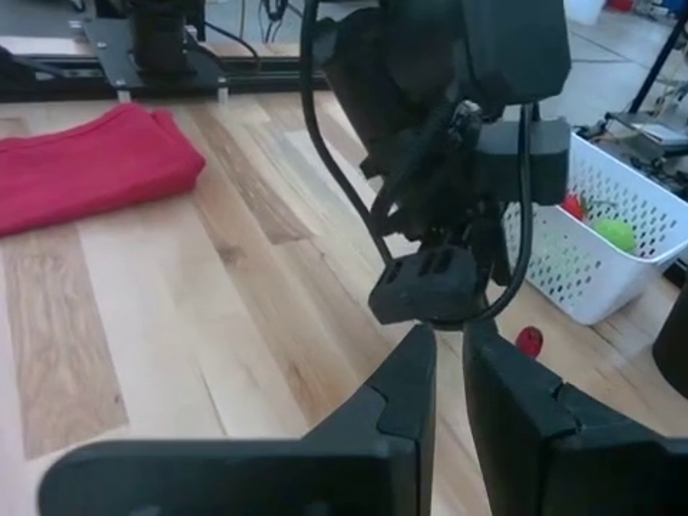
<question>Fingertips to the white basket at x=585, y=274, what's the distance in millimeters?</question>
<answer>304</answer>
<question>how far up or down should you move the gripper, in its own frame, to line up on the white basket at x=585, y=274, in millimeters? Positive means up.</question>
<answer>-89</answer>
